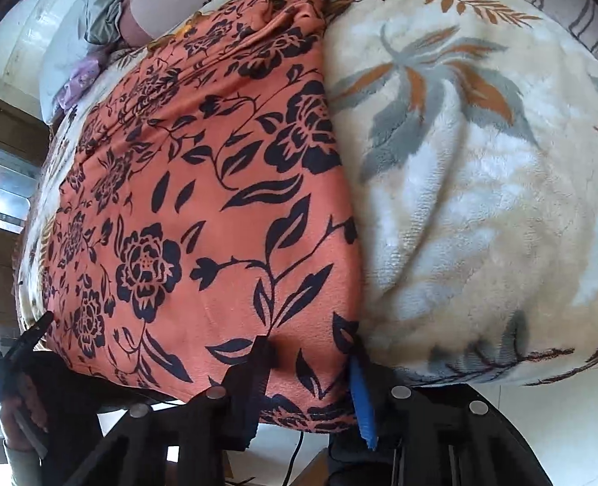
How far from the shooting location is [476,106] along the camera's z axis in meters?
0.105

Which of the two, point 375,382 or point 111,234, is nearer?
point 375,382

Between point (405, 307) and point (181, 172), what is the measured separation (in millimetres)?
167

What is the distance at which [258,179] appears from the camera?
0.142m

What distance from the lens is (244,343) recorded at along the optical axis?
0.400ft

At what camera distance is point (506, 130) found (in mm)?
97

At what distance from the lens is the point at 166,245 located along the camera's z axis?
0.158 meters

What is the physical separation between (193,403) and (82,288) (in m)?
0.229

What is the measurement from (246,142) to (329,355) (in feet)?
0.428

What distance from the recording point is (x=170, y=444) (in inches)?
2.21

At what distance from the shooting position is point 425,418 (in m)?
0.057

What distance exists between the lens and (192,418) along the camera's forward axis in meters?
0.061

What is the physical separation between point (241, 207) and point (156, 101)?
234mm

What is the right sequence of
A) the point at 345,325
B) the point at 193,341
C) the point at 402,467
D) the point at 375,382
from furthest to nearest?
the point at 193,341, the point at 345,325, the point at 375,382, the point at 402,467

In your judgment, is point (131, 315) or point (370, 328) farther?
point (131, 315)

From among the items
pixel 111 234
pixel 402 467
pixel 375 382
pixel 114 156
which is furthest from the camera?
pixel 114 156

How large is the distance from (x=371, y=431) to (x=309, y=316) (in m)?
0.057

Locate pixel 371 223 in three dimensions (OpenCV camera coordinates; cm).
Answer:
(3.2, -0.9, 11.4)

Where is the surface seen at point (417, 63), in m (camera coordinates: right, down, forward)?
(0.074, -0.119, 0.129)

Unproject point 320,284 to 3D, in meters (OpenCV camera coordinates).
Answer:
(0.009, 0.018, 0.112)

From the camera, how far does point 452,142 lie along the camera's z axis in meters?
0.104

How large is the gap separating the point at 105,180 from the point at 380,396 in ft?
1.045

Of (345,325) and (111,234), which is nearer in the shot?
(345,325)
